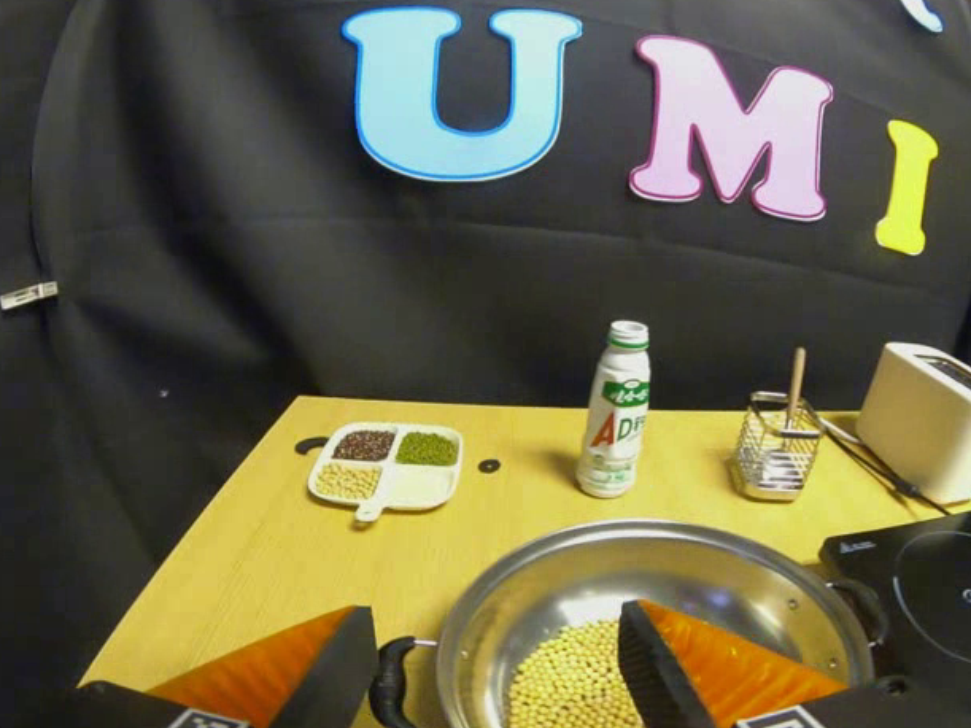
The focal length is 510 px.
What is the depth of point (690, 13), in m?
0.556
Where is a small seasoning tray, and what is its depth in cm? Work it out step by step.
Position in the image: (409, 484)
Endpoints: (310, 473), (460, 473)
Size in pixels = 460 - 310 = 150 px
Physical size ~ 16.4 cm
Depth = focal length * physical size / size in pixels = 510 * 16.4 / 150 = 55.8 cm
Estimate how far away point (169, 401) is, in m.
0.708
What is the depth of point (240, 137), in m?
0.588
